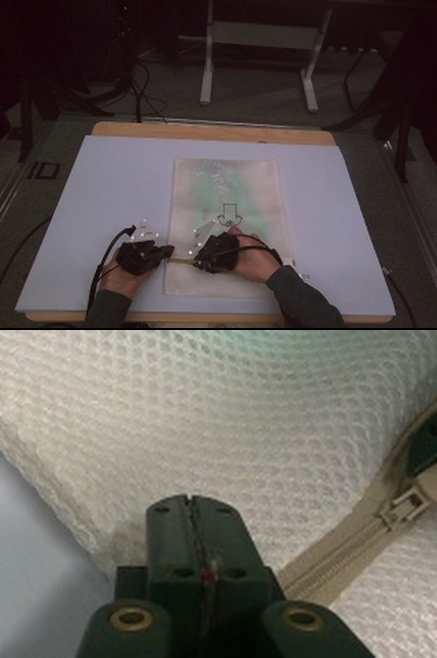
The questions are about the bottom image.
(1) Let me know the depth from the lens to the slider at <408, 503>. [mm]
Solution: 149 millimetres
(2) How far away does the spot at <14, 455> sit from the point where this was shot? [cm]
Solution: 12 centimetres
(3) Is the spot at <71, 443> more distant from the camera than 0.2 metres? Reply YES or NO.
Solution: NO
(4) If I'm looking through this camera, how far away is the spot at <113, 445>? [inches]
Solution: 5 inches
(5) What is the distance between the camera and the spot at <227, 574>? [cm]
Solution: 8 centimetres
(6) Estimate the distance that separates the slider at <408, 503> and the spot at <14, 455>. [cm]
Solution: 11 centimetres
